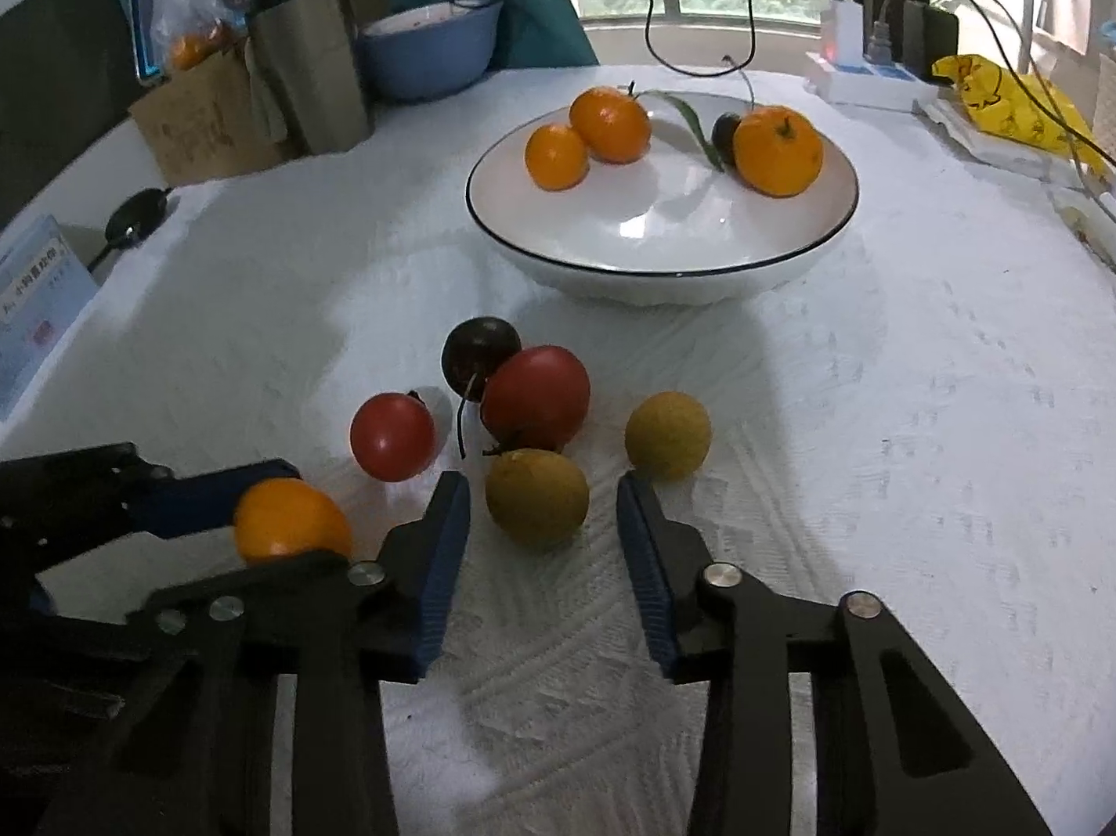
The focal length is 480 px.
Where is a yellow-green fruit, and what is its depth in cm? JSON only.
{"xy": [667, 430], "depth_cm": 12.0}
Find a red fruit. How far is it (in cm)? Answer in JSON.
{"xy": [393, 426], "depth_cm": 13.2}
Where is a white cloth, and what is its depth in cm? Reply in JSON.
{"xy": [929, 430], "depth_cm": 11.5}
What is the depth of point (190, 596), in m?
0.074
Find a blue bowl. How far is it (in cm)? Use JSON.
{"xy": [432, 52], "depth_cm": 34.8}
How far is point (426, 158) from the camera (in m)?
0.305
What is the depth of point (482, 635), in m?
0.109
